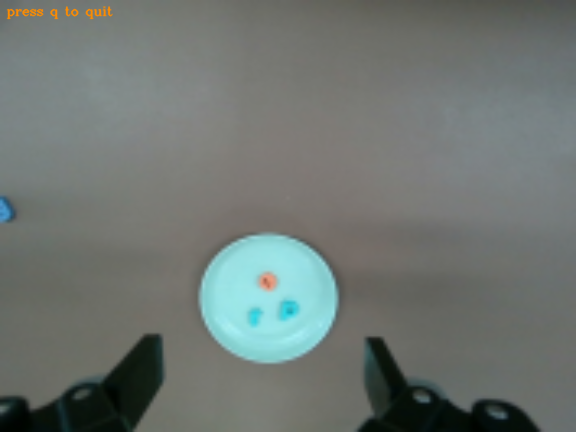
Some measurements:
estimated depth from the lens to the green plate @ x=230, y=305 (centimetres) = 52.2
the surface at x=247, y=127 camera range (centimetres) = 47.7
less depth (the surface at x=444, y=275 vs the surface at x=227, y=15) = surface at x=227, y=15
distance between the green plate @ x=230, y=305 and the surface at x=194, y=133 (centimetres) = 25.5
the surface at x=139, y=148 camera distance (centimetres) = 48.2
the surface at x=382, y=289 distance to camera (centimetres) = 52.4
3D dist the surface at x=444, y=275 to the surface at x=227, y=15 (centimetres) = 47.5
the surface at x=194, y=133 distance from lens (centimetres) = 47.8
